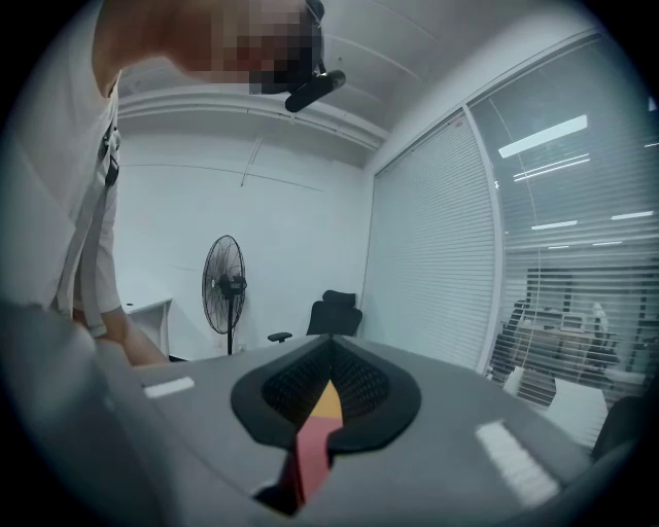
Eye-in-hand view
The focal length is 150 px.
Query: For this image, determine the depth of the surface at (395, 187).
A: 2.29 m B: 0.64 m C: 1.21 m
Result: C
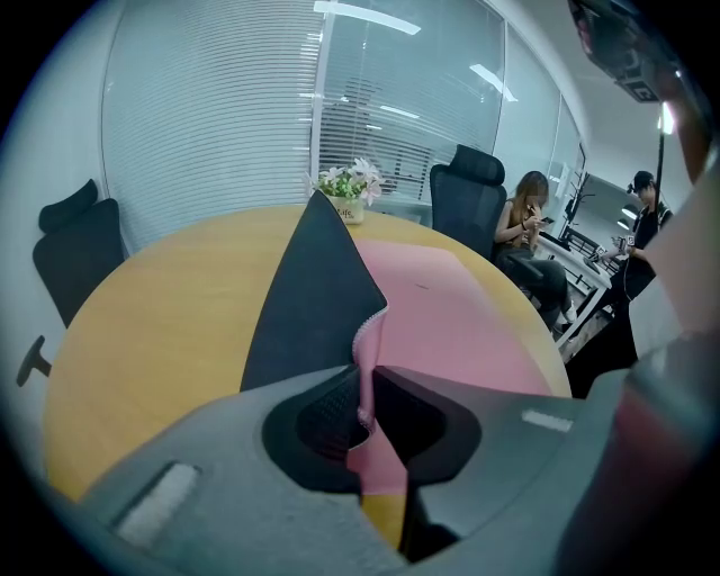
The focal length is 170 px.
Query: For this image, determine the depth of the surface at (404, 244).
A: 0.40 m B: 0.20 m
Result: A
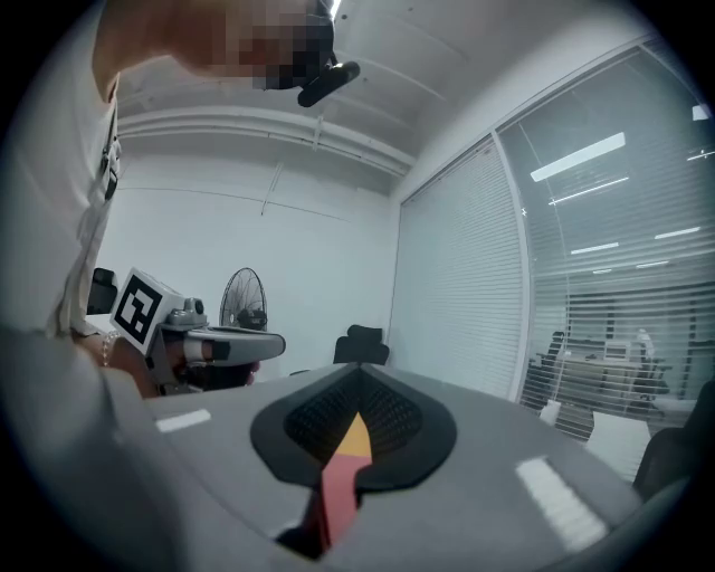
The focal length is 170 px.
Query: For this image, determine the depth of the surface at (280, 260).
A: 0.48 m B: 1.54 m C: 0.71 m D: 1.04 m
Result: B
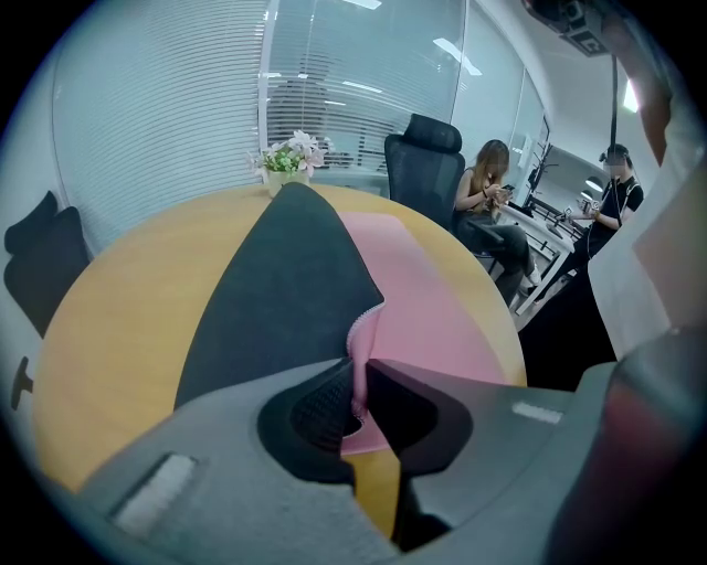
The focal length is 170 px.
Query: For this image, determine the depth of the surface at (444, 337).
A: 0.08 m B: 0.15 m
Result: B
